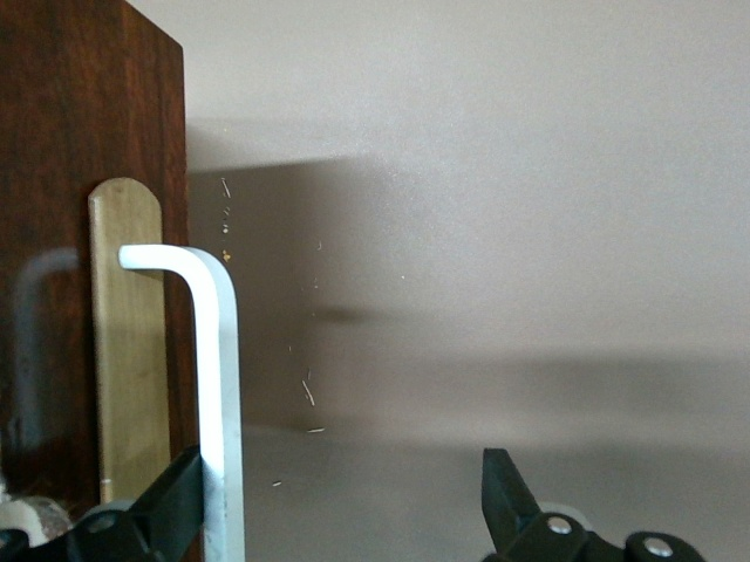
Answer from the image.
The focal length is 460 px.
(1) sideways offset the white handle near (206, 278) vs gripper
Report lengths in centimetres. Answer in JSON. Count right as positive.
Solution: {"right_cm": -4.0}
